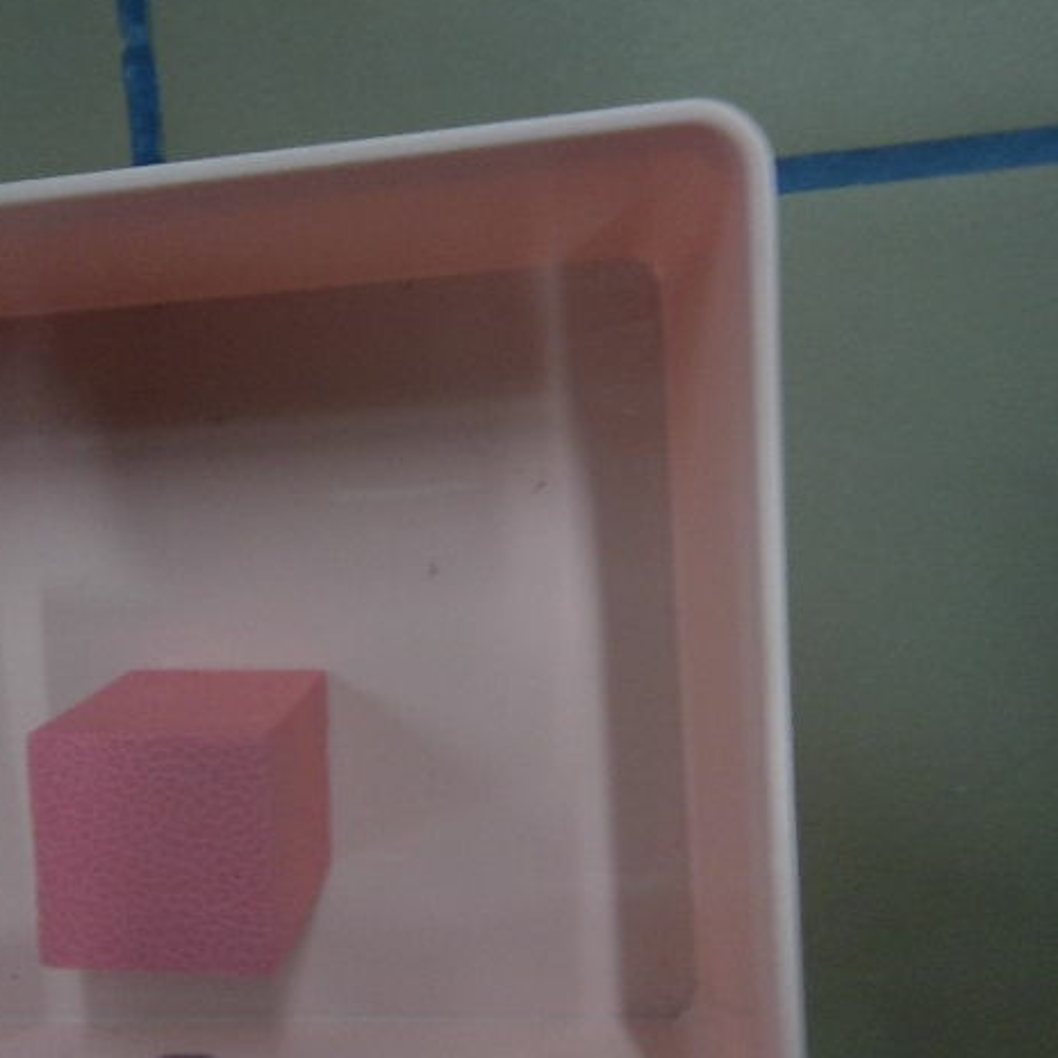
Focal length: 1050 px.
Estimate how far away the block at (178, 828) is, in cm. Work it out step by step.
Physical size ≈ 8.0 cm
Endpoints: (178, 672), (178, 970)
Size in pixels = 970 - 672 = 298 px
Depth = focal length * physical size / size in pixels = 1050 * 8.0 / 298 = 28.2 cm
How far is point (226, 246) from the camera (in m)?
0.26
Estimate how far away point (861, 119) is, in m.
0.29
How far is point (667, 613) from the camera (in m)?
0.30
